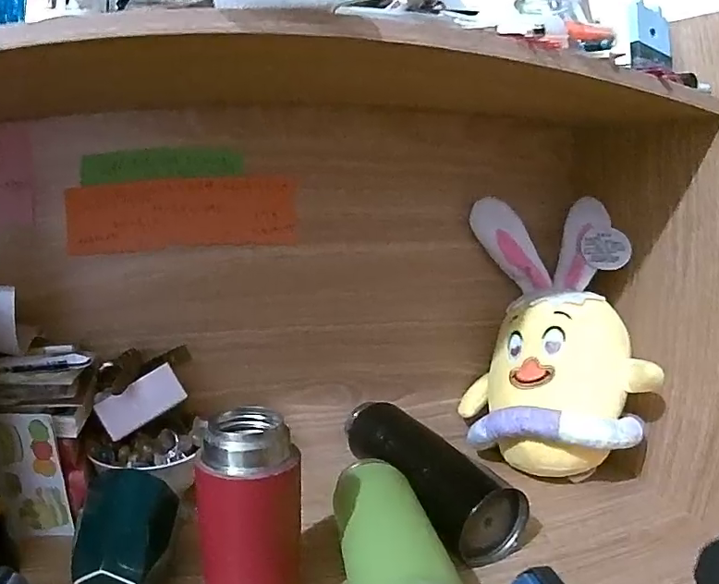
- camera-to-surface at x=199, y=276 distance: 51.1 centimetres
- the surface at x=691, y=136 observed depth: 45.1 centimetres
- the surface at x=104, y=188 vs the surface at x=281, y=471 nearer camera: the surface at x=281, y=471
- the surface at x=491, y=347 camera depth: 62.4 centimetres
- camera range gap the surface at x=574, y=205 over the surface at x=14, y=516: 22.2 centimetres
